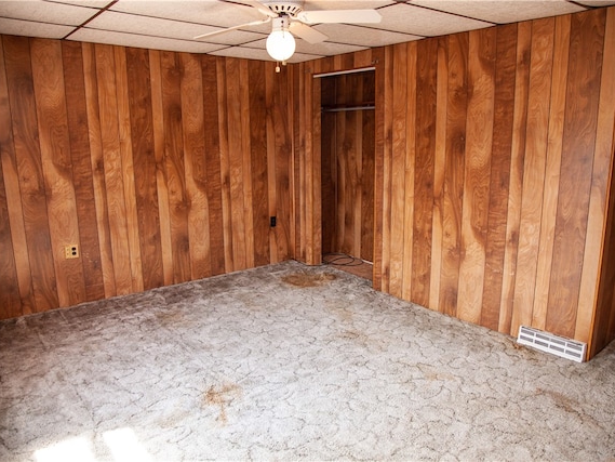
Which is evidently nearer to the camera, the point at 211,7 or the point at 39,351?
the point at 211,7

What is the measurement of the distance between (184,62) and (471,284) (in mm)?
3216

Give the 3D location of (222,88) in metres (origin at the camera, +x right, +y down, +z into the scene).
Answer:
(-0.84, -1.40, 4.75)

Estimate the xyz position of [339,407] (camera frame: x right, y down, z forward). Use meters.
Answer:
(0.18, 0.97, 2.64)

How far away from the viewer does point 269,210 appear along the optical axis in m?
5.32

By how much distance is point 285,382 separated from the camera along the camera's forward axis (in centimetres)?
291

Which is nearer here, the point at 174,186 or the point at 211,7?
the point at 211,7

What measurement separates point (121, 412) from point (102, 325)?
4.35 ft

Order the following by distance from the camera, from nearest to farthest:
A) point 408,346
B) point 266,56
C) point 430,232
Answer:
1. point 408,346
2. point 430,232
3. point 266,56

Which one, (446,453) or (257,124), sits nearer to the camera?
(446,453)

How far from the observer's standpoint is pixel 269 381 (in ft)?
9.59

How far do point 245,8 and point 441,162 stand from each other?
6.20 feet

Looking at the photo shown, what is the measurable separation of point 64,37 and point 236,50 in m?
1.36

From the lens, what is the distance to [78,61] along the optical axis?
3950mm

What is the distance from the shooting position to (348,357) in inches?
126

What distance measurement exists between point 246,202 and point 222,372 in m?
2.41

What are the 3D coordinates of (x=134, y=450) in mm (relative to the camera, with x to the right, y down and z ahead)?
(-827, 1051, 2321)

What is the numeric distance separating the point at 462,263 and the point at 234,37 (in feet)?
8.13

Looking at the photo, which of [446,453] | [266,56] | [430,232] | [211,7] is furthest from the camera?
[266,56]

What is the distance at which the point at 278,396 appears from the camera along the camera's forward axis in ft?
9.05

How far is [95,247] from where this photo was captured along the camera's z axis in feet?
13.9

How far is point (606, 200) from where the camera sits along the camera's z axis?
2.89 m

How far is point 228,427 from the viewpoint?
2485 mm
